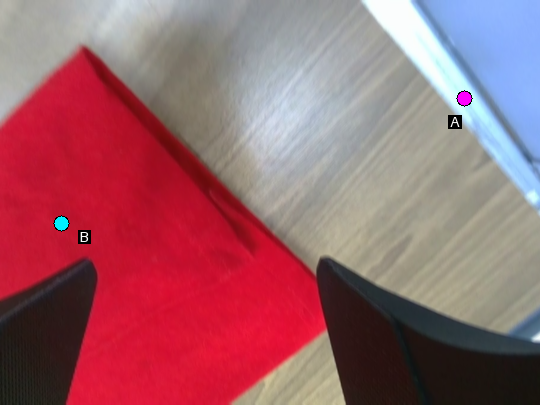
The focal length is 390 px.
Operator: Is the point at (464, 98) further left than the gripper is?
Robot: No.
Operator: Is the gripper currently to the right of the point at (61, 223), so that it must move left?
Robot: Yes.
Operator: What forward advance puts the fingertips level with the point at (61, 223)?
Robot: 1.8 inches.
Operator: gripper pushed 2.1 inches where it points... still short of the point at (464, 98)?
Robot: Yes.
